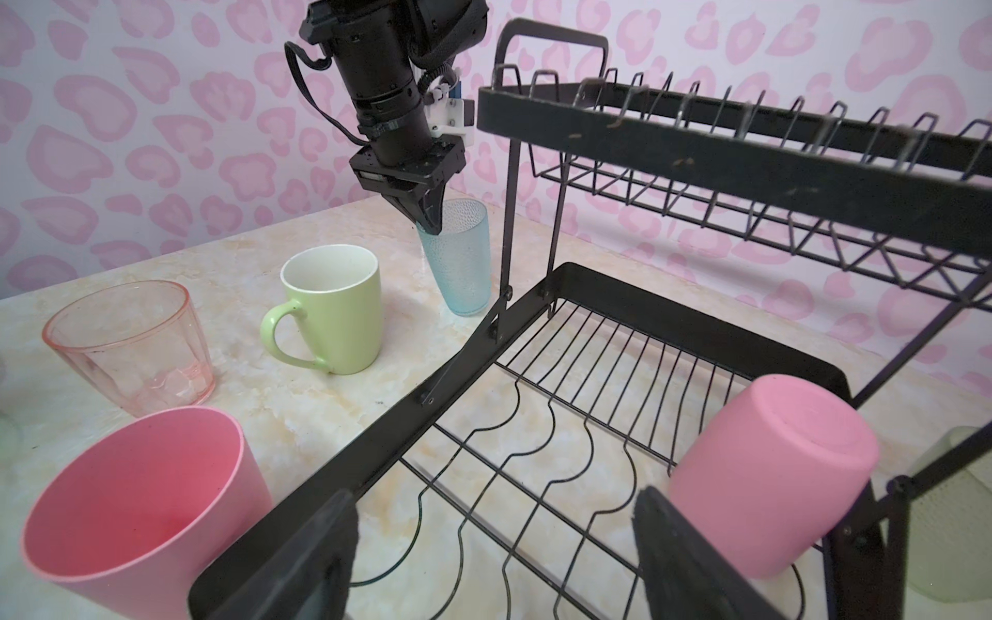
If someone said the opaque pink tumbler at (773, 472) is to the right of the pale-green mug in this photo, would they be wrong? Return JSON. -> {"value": "no"}
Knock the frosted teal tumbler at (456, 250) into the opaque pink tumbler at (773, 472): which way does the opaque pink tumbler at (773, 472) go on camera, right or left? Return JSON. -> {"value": "right"}
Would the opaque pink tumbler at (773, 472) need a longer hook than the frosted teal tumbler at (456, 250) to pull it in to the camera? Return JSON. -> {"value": "no"}
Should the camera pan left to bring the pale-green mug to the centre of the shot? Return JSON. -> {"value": "yes"}
